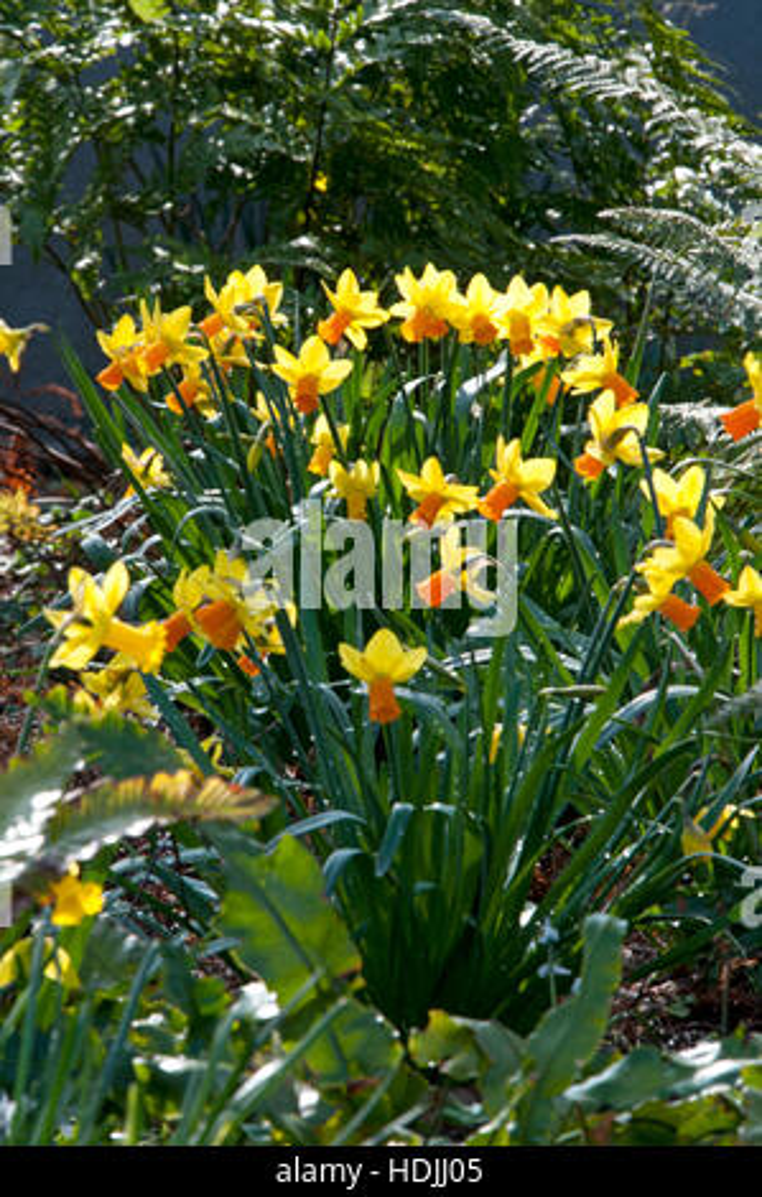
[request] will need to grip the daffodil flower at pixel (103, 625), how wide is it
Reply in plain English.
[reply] The daffodil flower at pixel (103, 625): about 0.08 metres.
